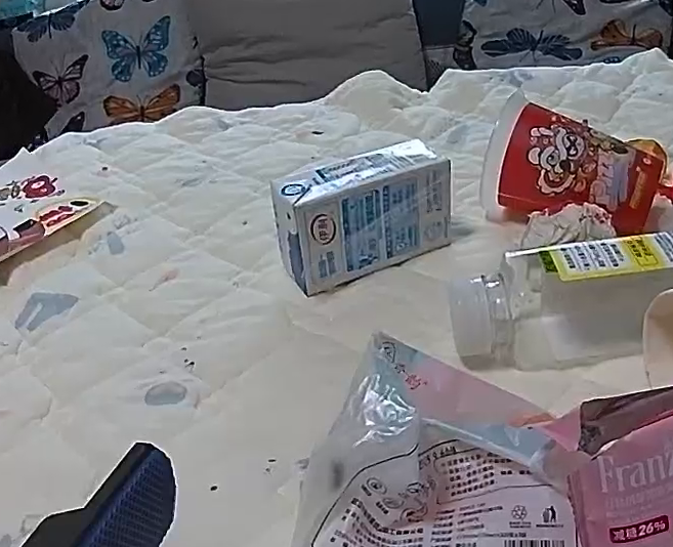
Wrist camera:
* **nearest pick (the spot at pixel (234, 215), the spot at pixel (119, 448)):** the spot at pixel (119, 448)
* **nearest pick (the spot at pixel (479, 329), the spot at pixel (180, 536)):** the spot at pixel (180, 536)
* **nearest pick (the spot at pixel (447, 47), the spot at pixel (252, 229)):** the spot at pixel (252, 229)
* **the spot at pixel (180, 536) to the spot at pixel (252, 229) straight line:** 26 cm
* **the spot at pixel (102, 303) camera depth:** 42 cm
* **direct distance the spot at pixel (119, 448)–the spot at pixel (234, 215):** 24 cm
